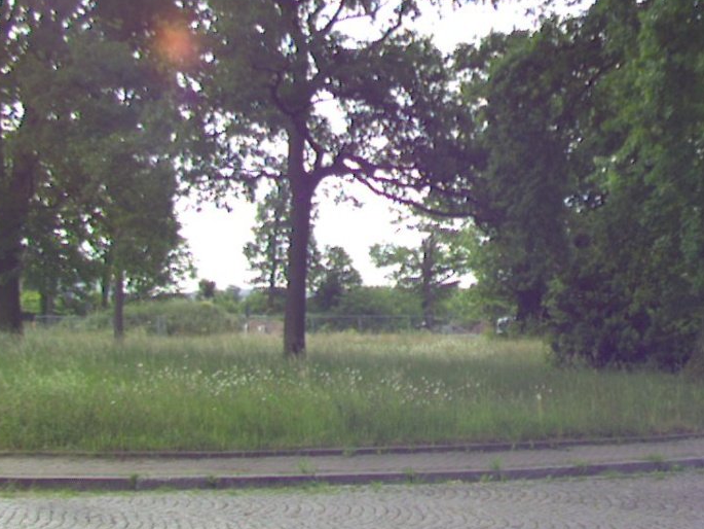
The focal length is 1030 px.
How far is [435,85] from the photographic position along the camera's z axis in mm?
29112

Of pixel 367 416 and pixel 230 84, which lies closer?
pixel 367 416

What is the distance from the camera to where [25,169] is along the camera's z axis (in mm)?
42056

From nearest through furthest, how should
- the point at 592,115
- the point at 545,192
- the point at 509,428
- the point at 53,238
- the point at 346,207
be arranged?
1. the point at 509,428
2. the point at 545,192
3. the point at 592,115
4. the point at 346,207
5. the point at 53,238

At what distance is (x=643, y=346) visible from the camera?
26081 millimetres

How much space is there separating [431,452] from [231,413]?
2418mm

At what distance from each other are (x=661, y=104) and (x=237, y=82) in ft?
48.1

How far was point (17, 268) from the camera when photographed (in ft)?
138

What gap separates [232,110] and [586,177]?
31.5 ft

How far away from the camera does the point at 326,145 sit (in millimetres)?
32579

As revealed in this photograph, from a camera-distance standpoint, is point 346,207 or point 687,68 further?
point 346,207

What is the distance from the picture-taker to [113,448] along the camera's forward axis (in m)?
11.4

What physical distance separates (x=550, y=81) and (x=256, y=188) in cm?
1345

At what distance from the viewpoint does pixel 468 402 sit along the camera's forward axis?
1438 cm

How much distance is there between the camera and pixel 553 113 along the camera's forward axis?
20000mm

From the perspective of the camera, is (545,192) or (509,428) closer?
(509,428)

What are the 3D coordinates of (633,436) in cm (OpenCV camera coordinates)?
(360, 213, 1282)

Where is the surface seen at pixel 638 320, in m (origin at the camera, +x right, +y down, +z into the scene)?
(7.88, 1.49, 27.61)

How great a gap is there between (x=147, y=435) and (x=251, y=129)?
10.6 meters

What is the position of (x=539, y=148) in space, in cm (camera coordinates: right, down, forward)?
(347, -207, 1877)

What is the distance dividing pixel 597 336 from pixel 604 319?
550mm

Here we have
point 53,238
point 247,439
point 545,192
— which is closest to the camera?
point 247,439

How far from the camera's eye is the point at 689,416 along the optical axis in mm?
14448
